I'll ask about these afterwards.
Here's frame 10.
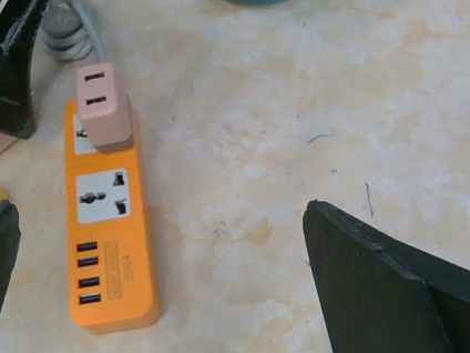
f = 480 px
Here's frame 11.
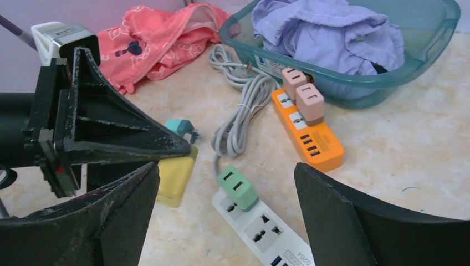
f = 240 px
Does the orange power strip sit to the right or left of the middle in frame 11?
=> right
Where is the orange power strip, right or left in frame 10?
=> left
